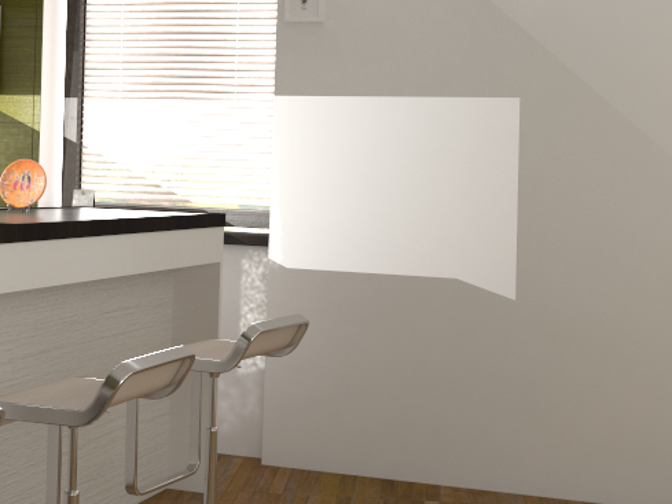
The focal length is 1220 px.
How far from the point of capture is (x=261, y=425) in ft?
18.3

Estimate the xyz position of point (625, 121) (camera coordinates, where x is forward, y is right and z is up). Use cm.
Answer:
(488, 117, 53)

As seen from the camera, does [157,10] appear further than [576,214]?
Yes

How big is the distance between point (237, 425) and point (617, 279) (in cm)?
187

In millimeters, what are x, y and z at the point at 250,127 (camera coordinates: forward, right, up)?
(5749, -402, 592)

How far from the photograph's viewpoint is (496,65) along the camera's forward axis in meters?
5.04

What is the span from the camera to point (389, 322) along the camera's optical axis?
5.25m

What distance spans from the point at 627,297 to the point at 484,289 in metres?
0.59

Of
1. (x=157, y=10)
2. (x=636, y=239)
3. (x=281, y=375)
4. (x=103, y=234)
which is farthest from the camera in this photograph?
(x=157, y=10)

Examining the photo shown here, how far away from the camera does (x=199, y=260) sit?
4.72 meters

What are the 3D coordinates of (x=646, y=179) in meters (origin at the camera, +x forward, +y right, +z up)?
(4.87, 1.25, 0.29)

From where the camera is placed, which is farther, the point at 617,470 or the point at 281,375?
the point at 281,375

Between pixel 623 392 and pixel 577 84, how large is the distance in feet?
4.15

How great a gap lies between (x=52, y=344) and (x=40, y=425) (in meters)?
0.27

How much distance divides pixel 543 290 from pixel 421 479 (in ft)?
3.20

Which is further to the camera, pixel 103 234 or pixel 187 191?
pixel 187 191

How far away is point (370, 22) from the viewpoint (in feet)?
17.1

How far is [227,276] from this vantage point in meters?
5.61

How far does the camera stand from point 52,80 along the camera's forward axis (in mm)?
5964

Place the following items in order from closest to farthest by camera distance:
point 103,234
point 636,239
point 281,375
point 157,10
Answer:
point 103,234
point 636,239
point 281,375
point 157,10

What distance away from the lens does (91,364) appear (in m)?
4.39

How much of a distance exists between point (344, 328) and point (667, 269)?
4.57 feet

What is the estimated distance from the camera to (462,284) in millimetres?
5139
